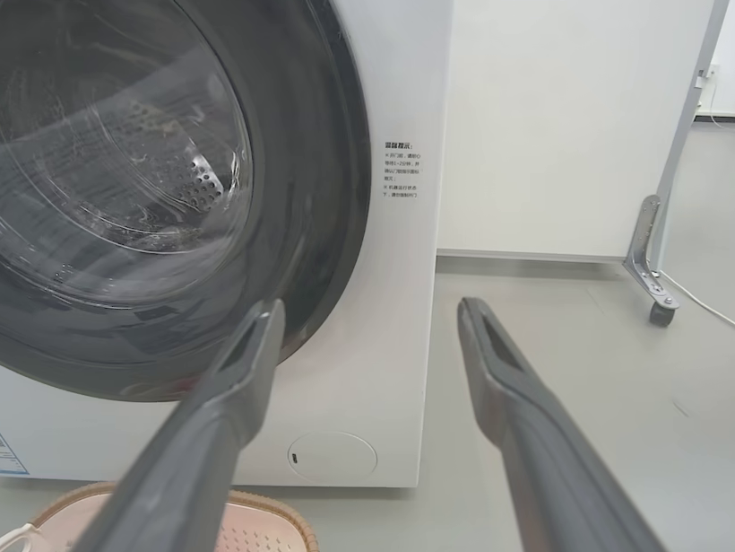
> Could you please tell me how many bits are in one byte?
Eight bits
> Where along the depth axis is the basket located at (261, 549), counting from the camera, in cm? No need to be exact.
Around 43 cm
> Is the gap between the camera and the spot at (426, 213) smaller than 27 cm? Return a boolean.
False
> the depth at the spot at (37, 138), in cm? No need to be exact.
Around 41 cm
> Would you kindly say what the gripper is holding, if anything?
Nothing; it's empty
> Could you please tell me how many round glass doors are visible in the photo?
One
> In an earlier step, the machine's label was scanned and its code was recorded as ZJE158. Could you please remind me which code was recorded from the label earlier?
ZJE158
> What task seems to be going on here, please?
Probably doing laundry
